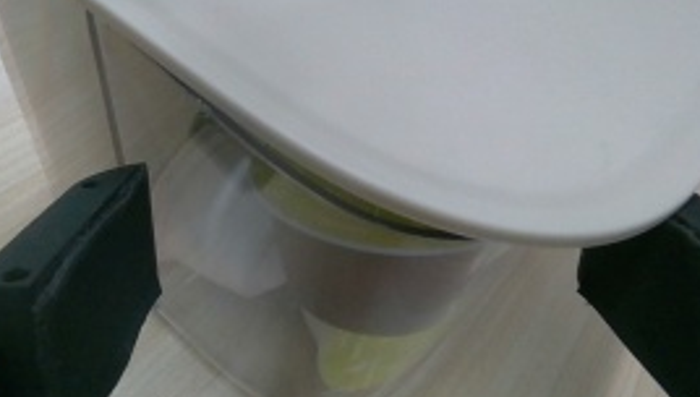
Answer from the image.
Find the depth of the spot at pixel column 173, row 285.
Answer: 6.9 inches, roughly.
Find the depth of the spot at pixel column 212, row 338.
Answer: 6.7 inches, roughly.
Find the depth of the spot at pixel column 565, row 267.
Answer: 8.8 inches, roughly.
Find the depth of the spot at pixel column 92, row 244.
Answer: 2.9 inches, roughly.
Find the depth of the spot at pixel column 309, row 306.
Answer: 4.6 inches, roughly.
